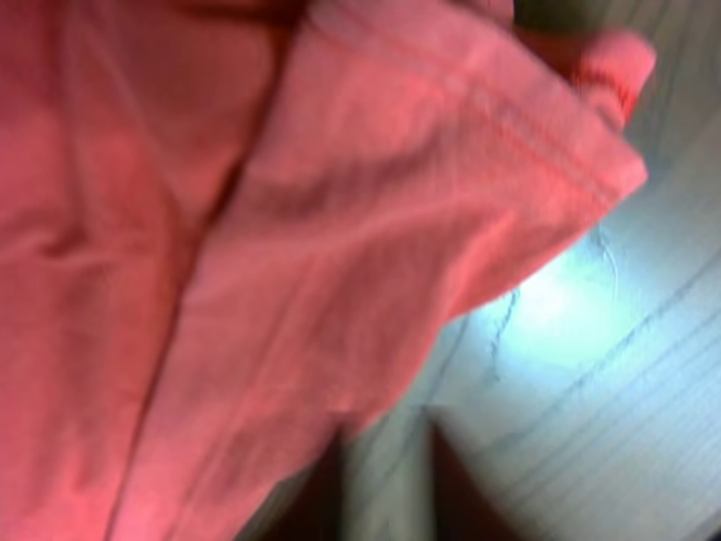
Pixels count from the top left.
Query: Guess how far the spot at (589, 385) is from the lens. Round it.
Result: approx. 9 in
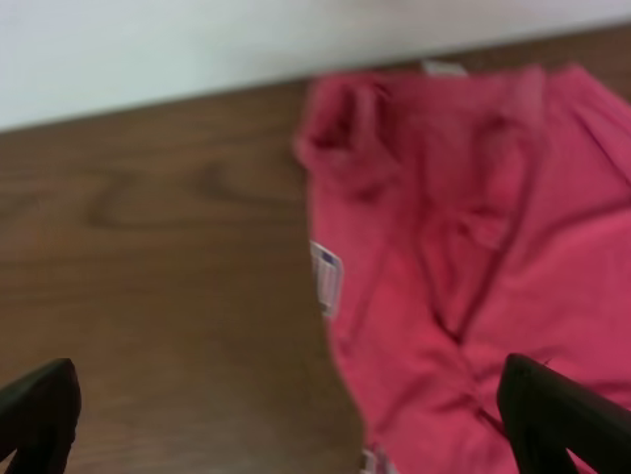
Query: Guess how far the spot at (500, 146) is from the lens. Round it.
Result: approx. 13 in
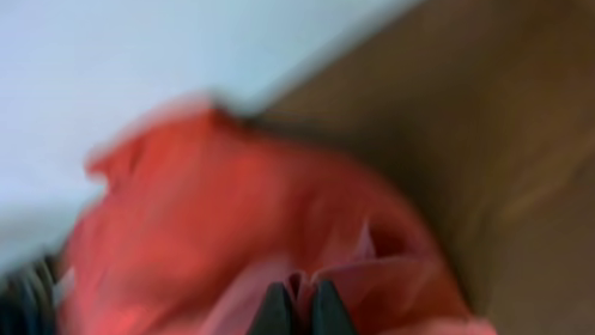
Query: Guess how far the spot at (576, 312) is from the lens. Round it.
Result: approx. 15 in
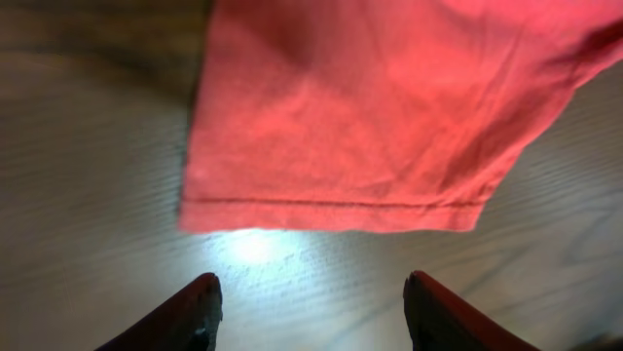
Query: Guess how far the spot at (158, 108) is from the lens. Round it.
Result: approx. 6 in
